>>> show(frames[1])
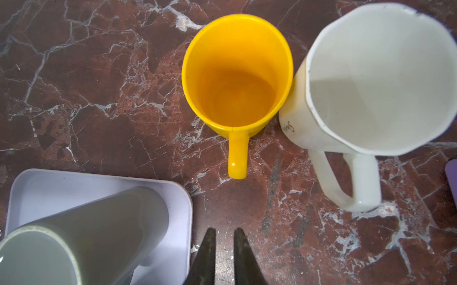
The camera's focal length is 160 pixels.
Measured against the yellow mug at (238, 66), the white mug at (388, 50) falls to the right in the image.
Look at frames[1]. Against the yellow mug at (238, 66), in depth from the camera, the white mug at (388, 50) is closer.
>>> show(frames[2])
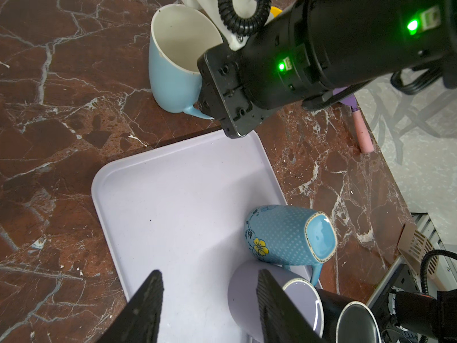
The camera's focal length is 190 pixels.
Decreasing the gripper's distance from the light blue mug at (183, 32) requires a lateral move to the left.
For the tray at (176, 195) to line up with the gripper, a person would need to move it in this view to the right.
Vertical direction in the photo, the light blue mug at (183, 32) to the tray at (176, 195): down.
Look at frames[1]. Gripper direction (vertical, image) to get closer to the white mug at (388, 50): up.
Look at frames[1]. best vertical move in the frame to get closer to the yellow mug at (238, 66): up
